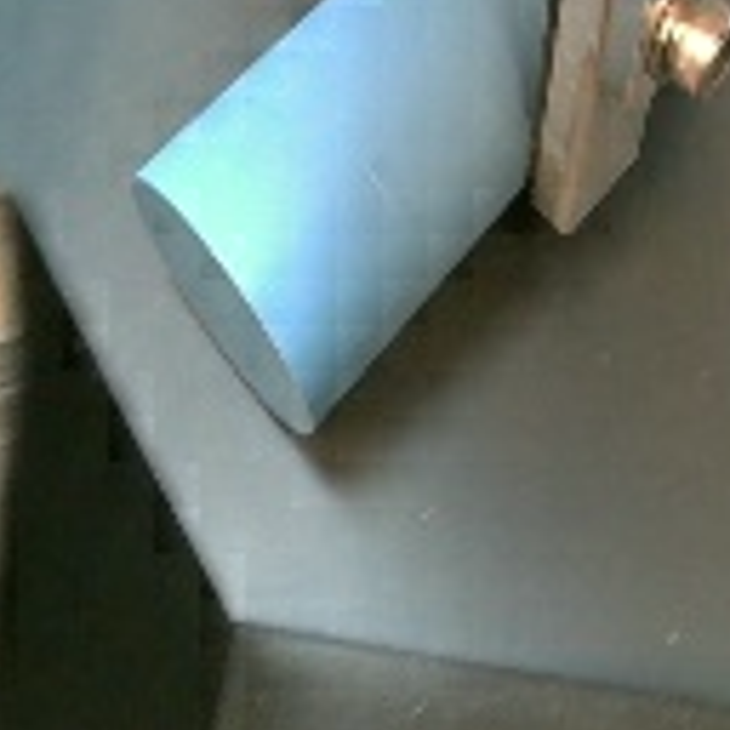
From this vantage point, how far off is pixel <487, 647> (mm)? It's about 122 millimeters away.
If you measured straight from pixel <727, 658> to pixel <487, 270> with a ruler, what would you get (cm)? About 5.6 centimeters.
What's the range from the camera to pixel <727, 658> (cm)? Roughly 11.8 centimeters.
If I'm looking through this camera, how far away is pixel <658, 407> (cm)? 13.3 centimeters or so.
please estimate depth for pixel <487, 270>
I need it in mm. Around 146 millimeters.
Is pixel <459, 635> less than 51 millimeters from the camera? No.
